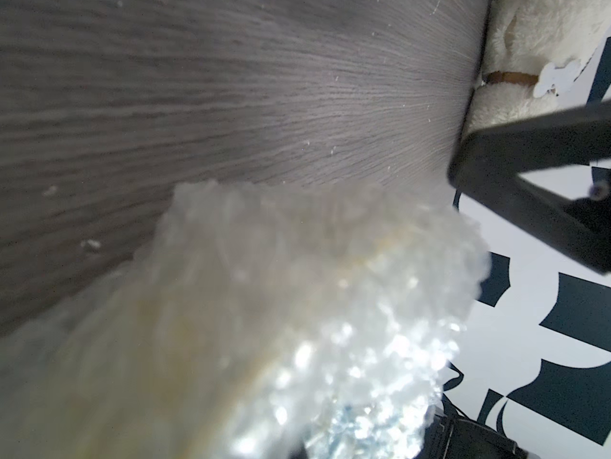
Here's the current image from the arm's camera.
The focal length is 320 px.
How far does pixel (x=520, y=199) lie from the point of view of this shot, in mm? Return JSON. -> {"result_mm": 100}
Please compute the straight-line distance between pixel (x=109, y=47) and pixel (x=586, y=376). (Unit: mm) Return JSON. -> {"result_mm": 819}
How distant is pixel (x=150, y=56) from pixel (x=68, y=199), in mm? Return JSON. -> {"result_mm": 34}
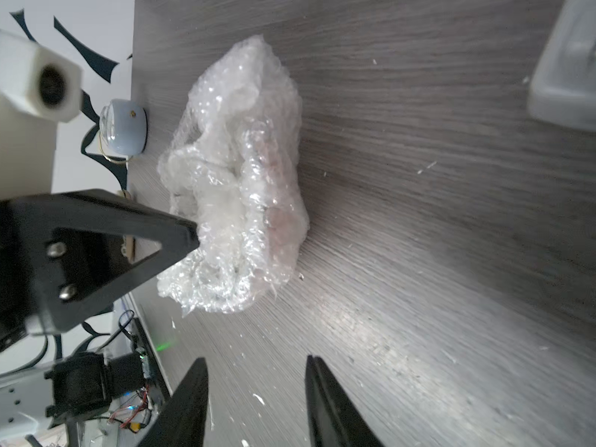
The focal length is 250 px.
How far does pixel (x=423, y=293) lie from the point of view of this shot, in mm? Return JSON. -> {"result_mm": 134}
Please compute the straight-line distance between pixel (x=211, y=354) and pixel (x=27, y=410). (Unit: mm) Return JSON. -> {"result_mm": 270}
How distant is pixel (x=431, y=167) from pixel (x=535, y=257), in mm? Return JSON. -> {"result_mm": 50}
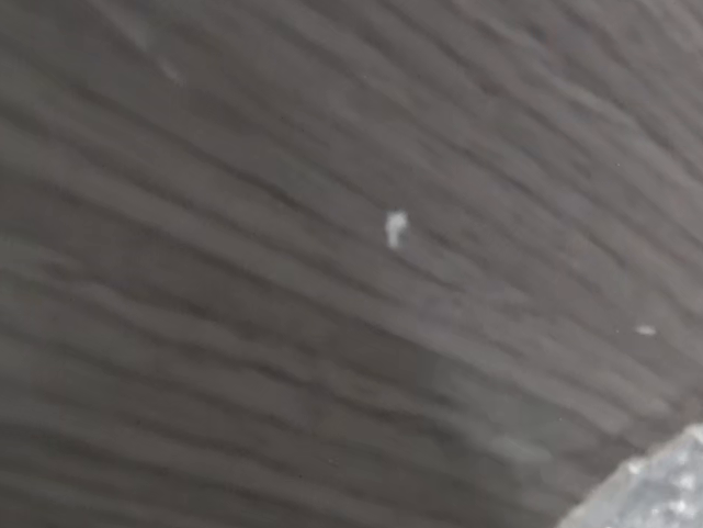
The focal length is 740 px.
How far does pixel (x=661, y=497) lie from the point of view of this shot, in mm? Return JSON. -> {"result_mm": 91}
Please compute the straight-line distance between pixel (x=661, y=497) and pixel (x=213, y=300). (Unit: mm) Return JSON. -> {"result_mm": 63}
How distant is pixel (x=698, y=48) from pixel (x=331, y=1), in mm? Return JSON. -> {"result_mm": 42}
